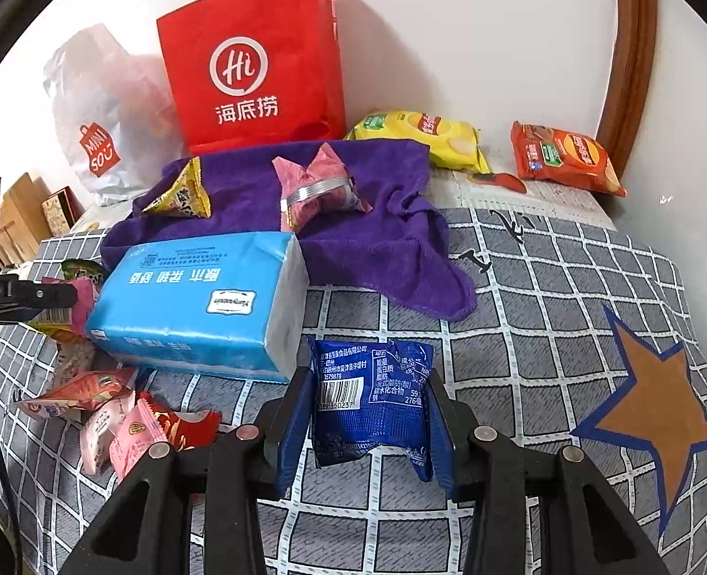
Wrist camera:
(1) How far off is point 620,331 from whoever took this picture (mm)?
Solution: Approx. 177 mm
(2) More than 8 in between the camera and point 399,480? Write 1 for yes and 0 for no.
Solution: 0
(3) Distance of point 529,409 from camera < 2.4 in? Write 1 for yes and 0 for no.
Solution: 0
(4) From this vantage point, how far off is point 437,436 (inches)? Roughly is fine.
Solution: Approx. 3 in
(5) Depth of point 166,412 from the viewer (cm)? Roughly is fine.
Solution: Approx. 14 cm
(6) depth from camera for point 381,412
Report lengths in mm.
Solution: Approx. 92 mm
